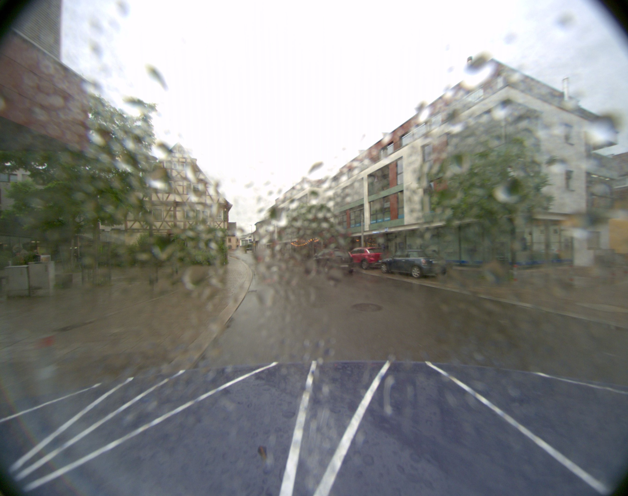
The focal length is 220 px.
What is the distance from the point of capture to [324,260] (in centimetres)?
1317

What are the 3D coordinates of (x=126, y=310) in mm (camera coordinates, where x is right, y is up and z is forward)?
(-5262, -1661, 6134)

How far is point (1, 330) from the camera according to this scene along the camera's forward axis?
4610 millimetres

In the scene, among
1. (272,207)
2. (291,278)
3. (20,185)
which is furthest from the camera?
(272,207)

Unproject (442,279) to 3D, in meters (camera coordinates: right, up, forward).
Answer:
(6.21, -1.44, 10.79)

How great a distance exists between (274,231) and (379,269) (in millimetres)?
32243

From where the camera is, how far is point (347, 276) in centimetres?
1222

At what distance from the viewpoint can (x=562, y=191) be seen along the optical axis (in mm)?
13607

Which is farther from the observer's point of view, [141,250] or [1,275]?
[141,250]

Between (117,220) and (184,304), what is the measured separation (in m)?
15.1

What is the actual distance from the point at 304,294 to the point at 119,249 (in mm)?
19211

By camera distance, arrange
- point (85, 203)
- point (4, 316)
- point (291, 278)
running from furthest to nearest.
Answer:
point (291, 278)
point (85, 203)
point (4, 316)

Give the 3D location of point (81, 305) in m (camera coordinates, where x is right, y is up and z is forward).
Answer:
(-6.98, -1.64, 6.60)

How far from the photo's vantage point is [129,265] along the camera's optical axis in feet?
59.9

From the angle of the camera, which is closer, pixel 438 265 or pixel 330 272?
pixel 438 265

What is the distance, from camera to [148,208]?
814 cm

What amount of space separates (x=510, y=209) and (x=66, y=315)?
15021mm

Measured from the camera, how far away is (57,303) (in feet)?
22.5

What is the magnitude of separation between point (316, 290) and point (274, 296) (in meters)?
1.76

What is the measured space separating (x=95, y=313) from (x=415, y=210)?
60.8 feet

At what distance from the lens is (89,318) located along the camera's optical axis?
17.7 feet

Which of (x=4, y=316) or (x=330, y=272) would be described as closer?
(x=4, y=316)

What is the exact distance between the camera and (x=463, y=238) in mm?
15699
